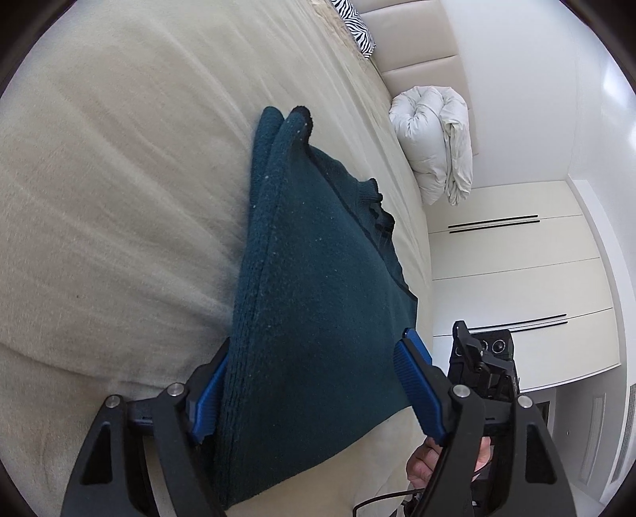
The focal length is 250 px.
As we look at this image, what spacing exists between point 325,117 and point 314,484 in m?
0.384

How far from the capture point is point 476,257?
6.000 ft

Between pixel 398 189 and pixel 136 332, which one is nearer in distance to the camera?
pixel 136 332

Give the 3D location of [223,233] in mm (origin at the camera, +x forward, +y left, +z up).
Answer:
(113, 47, 20)

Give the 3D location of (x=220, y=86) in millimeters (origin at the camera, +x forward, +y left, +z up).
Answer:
(109, 62, 118)

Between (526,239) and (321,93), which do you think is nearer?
(321,93)

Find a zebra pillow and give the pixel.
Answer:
(353, 24)

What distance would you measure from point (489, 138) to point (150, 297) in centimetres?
242.9

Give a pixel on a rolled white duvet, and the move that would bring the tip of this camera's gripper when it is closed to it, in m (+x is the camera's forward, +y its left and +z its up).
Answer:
[433, 139], offset (0.857, -0.571, 0.711)

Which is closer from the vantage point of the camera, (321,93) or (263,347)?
(263,347)

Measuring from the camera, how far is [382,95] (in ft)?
3.339

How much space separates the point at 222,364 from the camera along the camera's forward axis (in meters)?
0.088

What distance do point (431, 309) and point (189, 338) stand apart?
3.551ft

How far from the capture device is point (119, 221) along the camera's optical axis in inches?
2.58

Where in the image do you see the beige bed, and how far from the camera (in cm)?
[119,179], 6.4 cm

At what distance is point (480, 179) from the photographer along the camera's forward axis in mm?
1960

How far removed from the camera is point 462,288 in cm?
178.8

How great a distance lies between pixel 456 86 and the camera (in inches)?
44.16

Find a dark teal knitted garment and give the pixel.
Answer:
(310, 298)

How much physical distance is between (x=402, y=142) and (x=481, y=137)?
121.5 cm

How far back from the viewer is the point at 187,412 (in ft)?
0.200
